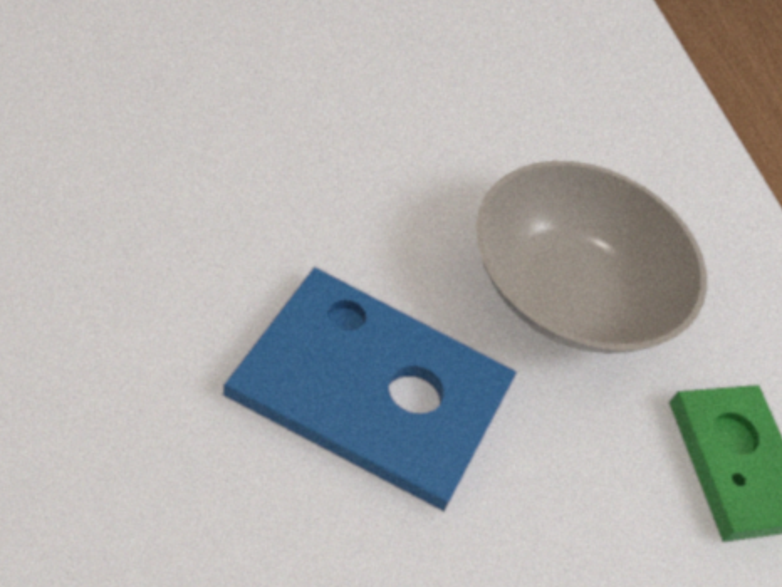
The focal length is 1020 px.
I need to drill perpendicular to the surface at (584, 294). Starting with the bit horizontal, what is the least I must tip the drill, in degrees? 90
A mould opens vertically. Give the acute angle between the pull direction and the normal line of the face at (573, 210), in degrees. 47
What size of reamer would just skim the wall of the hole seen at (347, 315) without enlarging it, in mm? 15
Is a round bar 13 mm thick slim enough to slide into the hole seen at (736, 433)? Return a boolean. true
